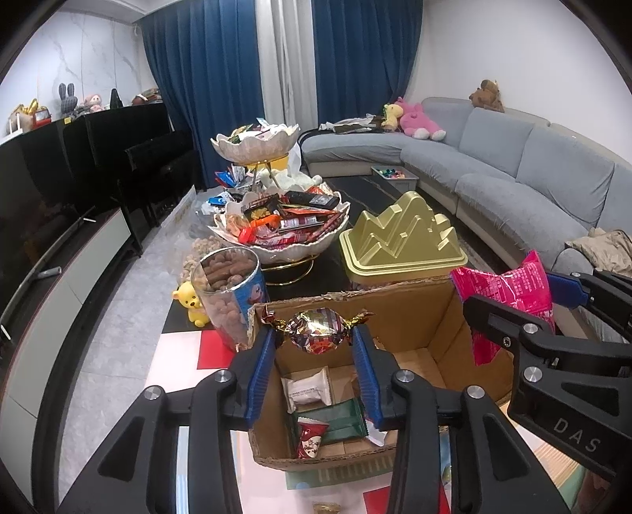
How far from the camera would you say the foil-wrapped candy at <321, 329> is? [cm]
11.1
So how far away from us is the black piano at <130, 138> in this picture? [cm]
135.2
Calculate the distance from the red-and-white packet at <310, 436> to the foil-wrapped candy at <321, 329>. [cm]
19.5
